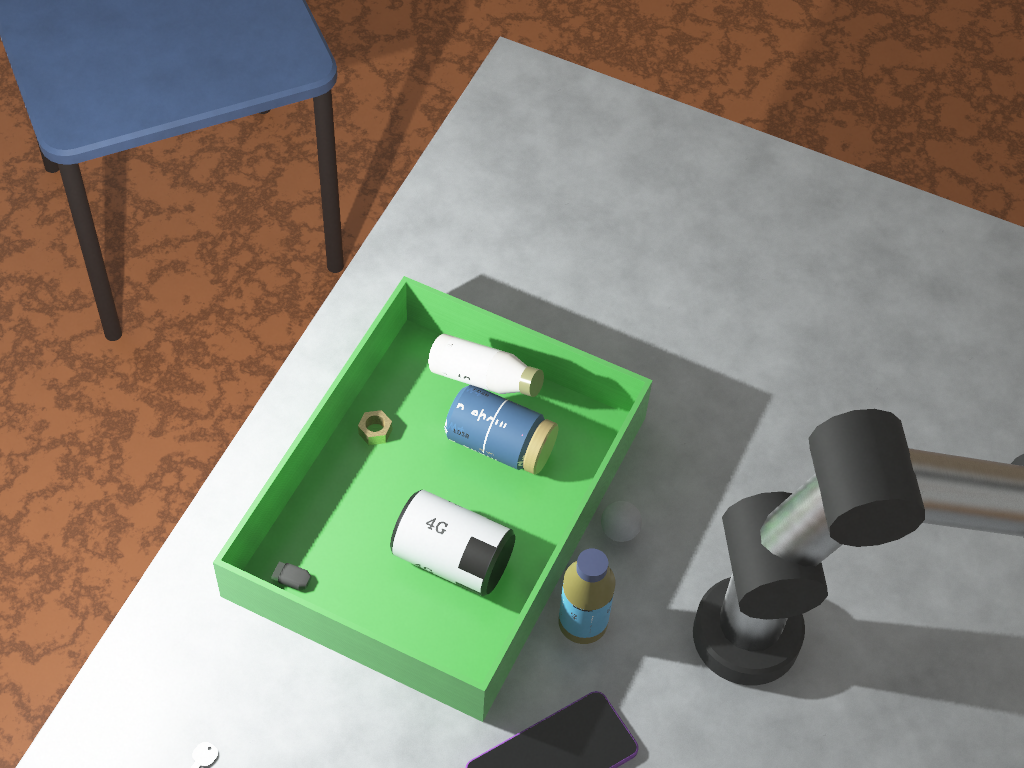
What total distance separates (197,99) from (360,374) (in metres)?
0.76

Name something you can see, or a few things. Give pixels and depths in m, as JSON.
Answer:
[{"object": "bottle", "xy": [483, 366], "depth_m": 1.824}, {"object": "key", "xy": [204, 755], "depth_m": 1.673}]

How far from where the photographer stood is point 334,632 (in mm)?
1703

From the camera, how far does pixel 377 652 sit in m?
1.69

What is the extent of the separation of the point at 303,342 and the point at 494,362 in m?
0.25

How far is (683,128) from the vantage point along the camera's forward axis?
214.9 centimetres

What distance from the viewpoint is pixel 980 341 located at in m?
1.99

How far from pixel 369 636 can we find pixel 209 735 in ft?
0.61

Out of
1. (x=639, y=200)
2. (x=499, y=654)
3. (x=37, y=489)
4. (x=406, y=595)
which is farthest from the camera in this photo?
(x=37, y=489)

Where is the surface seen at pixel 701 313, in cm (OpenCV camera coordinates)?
(21.8, -8.1, 199.3)

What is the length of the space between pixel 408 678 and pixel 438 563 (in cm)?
11.8

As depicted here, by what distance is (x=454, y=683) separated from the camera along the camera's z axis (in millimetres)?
1663

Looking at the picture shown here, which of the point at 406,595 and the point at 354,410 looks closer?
the point at 406,595

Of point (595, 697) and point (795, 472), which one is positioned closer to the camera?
point (595, 697)

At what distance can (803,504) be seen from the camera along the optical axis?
1538 mm

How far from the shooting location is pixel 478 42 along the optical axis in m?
3.19

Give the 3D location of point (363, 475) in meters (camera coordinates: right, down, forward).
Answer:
(-0.159, 0.098, 1.853)

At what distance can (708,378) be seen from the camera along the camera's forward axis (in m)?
1.94
